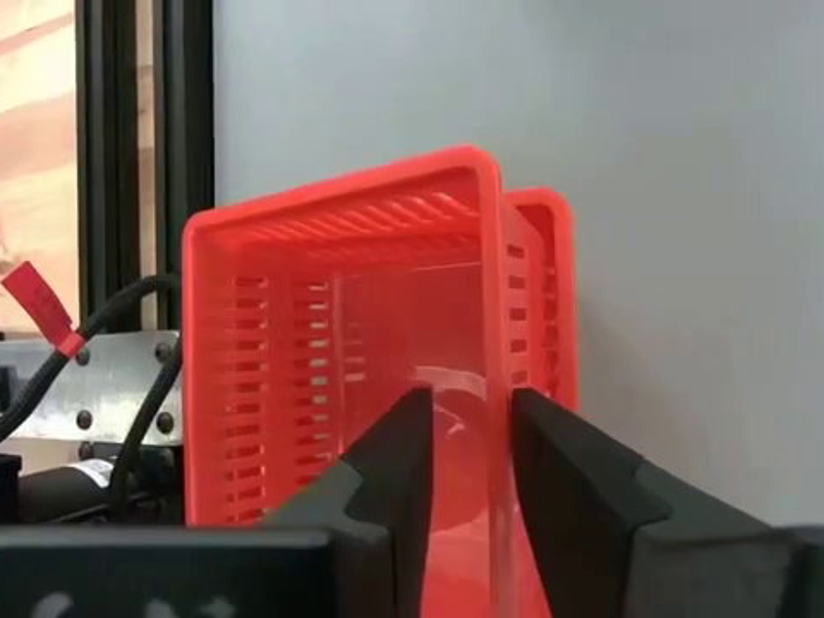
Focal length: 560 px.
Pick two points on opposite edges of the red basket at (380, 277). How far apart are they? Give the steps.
Physical size ≈ 10.8 cm
Edge pixels: (184, 381), (575, 381)
Apparent size = 575 - 184 = 391 px
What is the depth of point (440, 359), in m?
0.186
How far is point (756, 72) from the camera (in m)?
0.172
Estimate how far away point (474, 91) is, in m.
0.206
